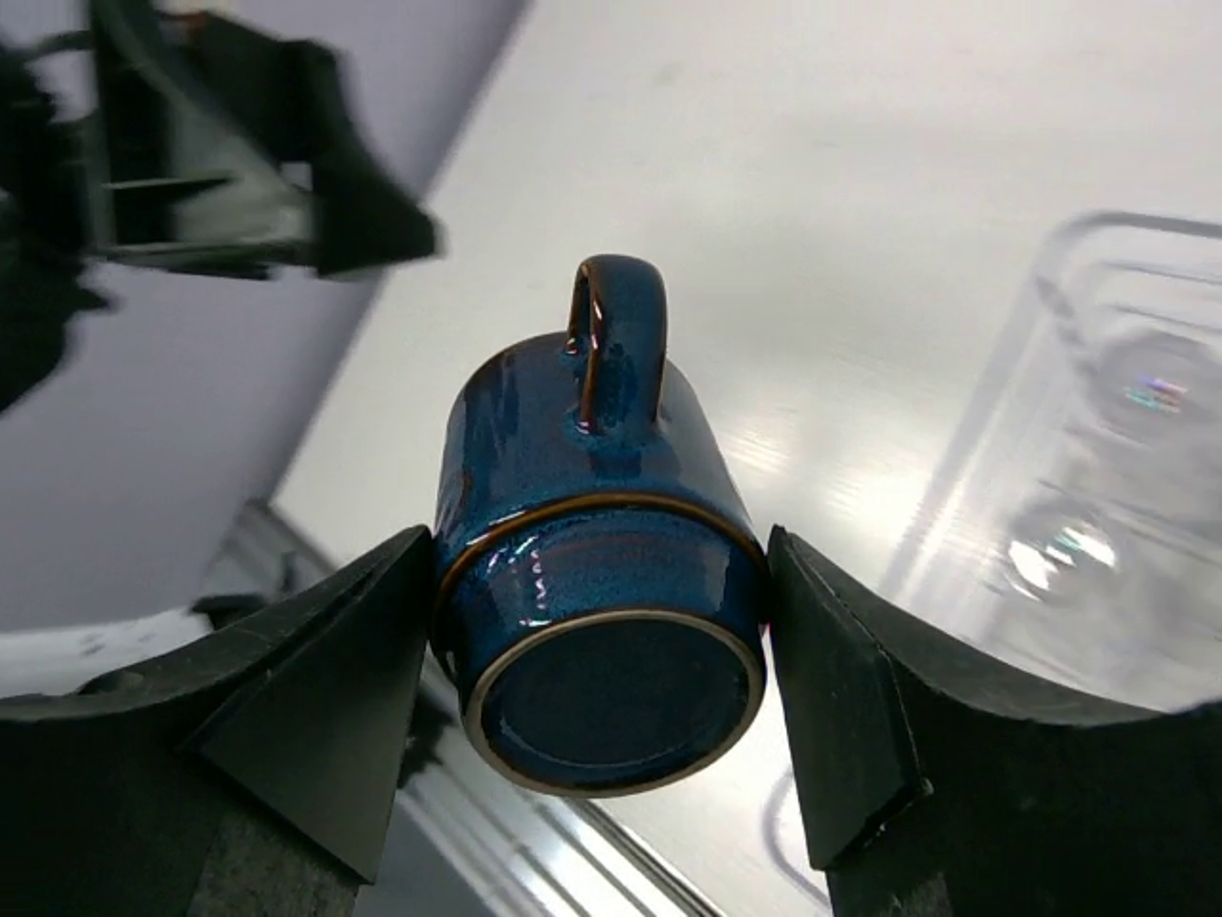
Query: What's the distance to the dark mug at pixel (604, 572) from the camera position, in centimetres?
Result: Roughly 11.4 centimetres from the viewpoint.
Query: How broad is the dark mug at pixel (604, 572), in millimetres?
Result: It's about 54 millimetres across.
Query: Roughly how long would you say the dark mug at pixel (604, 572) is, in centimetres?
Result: 9.1 centimetres, roughly.
